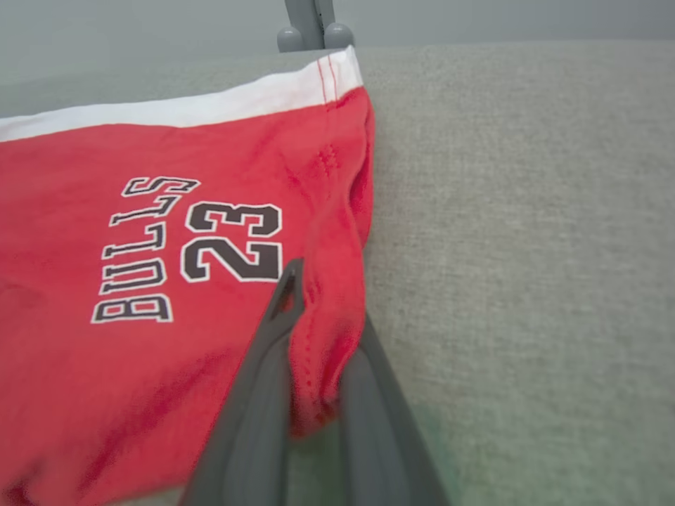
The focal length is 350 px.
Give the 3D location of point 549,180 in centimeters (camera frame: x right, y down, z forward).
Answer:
(7.4, -2.6, 12.3)

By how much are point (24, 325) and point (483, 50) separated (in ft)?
0.767

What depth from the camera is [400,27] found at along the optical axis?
43.8cm

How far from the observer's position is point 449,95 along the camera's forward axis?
0.524 ft

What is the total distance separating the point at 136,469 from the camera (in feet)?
0.257

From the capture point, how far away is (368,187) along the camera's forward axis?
0.391 ft

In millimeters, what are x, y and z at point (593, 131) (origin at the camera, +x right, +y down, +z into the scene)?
(99, -47, 135)

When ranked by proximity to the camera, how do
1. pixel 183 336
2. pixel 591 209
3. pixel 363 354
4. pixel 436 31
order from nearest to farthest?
pixel 363 354 < pixel 183 336 < pixel 591 209 < pixel 436 31

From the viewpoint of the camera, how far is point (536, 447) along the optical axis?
7.9cm

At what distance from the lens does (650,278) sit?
0.323 feet

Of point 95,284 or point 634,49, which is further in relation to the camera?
point 634,49

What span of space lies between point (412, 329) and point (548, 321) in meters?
0.036

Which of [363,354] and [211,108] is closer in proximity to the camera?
[363,354]

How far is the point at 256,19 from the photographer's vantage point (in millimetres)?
464

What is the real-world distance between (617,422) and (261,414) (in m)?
0.082

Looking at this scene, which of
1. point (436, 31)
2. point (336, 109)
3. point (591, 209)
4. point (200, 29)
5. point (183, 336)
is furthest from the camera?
point (200, 29)

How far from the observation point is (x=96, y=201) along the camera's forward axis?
0.415 feet

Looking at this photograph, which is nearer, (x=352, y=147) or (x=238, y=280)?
(x=238, y=280)

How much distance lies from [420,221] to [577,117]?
0.283 ft

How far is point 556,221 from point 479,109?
0.213 feet

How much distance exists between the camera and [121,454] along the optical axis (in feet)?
0.260

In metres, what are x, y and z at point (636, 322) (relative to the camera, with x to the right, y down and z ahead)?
(0.079, 0.018, 0.092)

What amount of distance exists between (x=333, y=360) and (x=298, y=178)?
0.072 m
